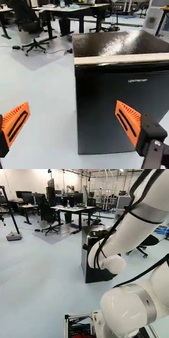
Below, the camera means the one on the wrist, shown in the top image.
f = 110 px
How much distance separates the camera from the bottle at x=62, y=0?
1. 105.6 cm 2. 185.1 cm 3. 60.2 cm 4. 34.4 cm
2

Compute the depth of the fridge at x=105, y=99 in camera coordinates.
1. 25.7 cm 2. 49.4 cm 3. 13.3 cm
2

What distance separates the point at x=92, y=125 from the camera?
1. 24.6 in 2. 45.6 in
1

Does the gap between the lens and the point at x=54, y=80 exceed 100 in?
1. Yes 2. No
2

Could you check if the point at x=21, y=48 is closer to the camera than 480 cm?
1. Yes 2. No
1

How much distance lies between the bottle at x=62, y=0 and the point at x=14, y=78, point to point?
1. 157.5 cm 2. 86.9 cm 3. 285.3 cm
1

